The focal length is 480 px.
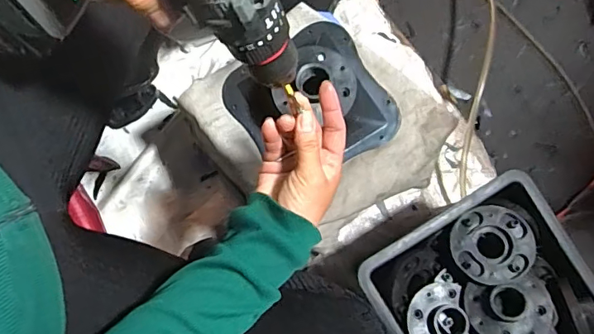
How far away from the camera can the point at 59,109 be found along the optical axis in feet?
1.568

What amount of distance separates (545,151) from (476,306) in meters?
0.430

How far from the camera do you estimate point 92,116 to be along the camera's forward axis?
1.683 ft

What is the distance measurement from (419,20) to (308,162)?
635 millimetres

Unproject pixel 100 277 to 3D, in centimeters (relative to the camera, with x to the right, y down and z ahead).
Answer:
(-17.8, 10.0, 43.3)

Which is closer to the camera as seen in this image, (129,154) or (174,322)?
(174,322)

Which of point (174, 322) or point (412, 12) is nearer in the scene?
point (174, 322)

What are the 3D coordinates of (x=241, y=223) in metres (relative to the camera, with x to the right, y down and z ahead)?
(-0.049, 0.050, 0.424)

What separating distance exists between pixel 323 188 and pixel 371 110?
23.3 centimetres

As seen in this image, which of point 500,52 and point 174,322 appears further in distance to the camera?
point 500,52

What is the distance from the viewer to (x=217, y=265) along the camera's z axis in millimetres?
394

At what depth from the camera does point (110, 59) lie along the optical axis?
1.652 ft

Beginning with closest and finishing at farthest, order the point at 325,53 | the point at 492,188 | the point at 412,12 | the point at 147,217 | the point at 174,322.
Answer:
the point at 174,322
the point at 325,53
the point at 492,188
the point at 147,217
the point at 412,12

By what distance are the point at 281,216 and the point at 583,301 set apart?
422 mm

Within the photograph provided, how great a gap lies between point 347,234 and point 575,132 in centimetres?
46.8

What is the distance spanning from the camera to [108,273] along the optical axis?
0.437m

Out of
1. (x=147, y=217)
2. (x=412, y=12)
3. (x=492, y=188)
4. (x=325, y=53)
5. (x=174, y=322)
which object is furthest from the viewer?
(x=412, y=12)

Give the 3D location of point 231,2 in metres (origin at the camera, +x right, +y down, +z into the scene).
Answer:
(-0.038, -0.094, 0.274)

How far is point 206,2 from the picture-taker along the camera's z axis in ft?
0.909

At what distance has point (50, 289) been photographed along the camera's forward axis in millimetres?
366

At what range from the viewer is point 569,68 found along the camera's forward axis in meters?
0.919

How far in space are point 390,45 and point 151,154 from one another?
475 millimetres

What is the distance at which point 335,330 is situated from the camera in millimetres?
421
